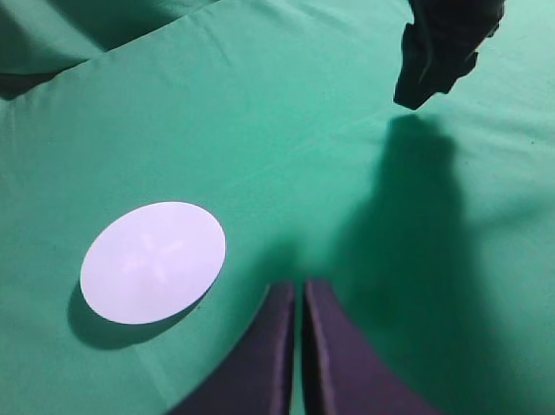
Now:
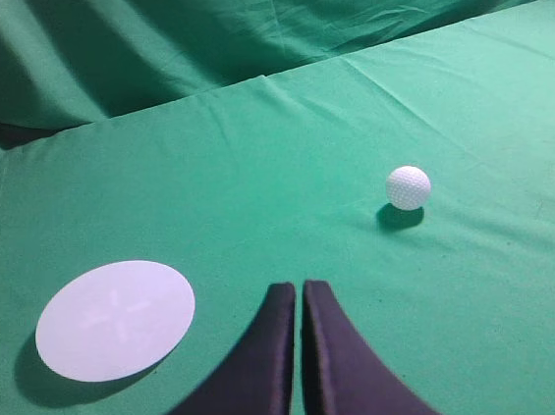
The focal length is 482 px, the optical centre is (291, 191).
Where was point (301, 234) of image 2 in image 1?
[319, 157]
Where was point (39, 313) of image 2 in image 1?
[80, 263]
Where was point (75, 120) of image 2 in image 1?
[71, 59]
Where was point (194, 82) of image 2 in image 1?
[184, 1]
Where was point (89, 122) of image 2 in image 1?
[86, 59]
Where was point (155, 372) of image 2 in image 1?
[199, 307]
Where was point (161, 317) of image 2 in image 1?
[195, 255]
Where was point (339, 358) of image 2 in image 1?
on the gripper
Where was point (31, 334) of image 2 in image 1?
[76, 283]
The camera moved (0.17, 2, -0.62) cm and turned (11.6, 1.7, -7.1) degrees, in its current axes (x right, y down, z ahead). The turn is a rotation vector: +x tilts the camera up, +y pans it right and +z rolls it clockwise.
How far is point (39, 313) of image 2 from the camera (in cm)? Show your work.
In image 1: (80, 263)
Lens distortion: small
With the camera's turn undone = (80, 263) rotated by (-11.6, -1.7, 7.1) degrees = (38, 339)
Shift in y = 339 - 313 = 26 px
Pixels from centre = 339 - 191 = 148 px
Depth = (focal length * move down - pixels from centre * move ahead) / shift = (482 * 2 - 148 * (-0.62)) / 26 = (964 - (-91.76)) / 26 = 1055.76 / 26 = 40.6 cm
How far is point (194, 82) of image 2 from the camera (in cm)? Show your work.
In image 1: (184, 1)
Lens distortion: small
With the camera's turn undone = (184, 1) rotated by (-11.6, -1.7, 7.1) degrees = (193, 94)
Shift in y = 94 - 82 = 12 px
Pixels from centre = 94 - 191 = -97 px
Depth = (focal length * move down - pixels from centre * move ahead) / shift = (482 * 2 - (-97) * (-0.62)) / 12 = (964 - 60.14) / 12 = 903.86 / 12 = 75.3 cm
